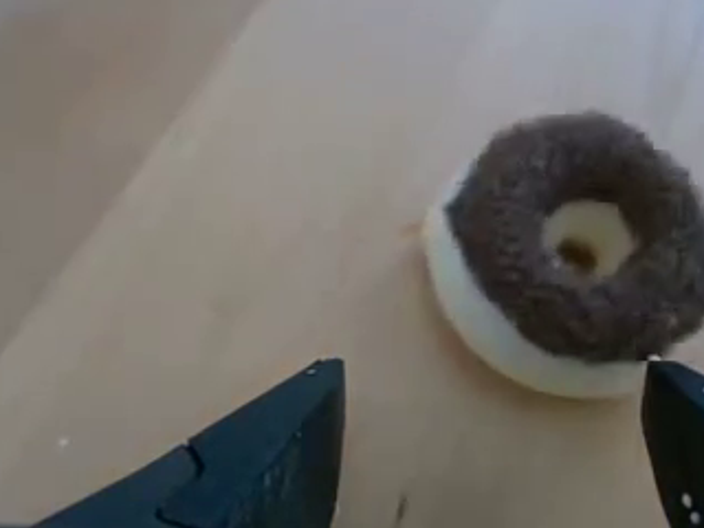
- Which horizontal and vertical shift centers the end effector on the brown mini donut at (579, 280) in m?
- You'd go 0.016 meters to the right and 0.015 meters up.
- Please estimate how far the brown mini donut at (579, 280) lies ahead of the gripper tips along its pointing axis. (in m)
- 0.010 meters more.
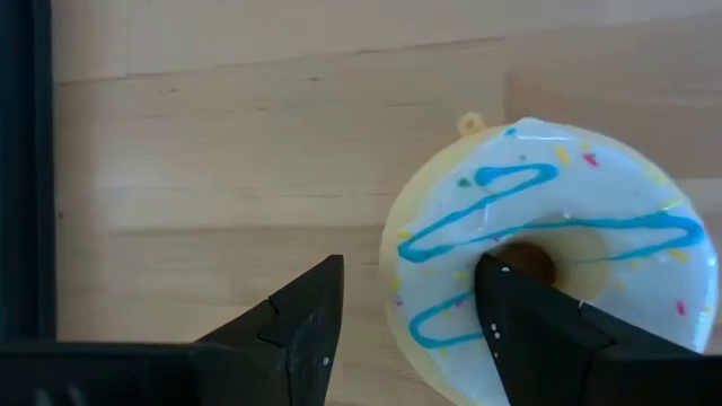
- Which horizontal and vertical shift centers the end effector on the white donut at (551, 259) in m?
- You'd go 0.047 meters to the right and 0.002 meters up.
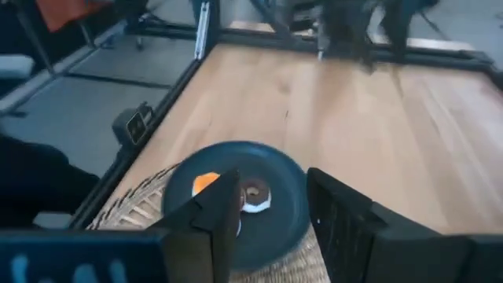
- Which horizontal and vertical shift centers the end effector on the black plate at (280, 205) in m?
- You'd go 0.028 meters to the right and 0.146 meters down.
